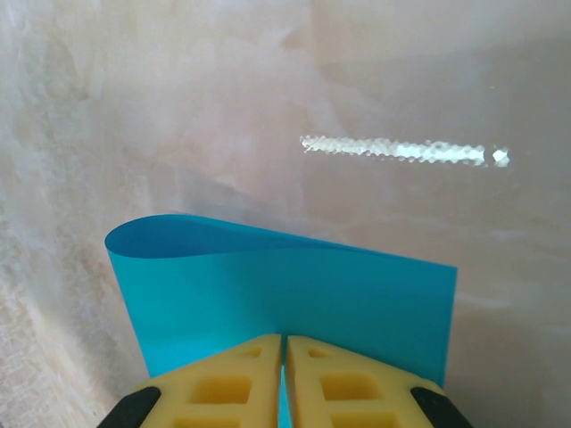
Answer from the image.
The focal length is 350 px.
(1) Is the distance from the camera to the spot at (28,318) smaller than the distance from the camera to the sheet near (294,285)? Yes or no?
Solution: No
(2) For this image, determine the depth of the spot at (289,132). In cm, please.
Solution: ~7.7cm
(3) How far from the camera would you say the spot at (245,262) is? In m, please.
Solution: ~0.091m
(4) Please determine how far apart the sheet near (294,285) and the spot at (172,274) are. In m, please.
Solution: ~0.045m
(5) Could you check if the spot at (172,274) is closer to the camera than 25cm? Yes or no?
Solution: Yes
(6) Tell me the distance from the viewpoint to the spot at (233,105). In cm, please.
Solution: ~8.4cm
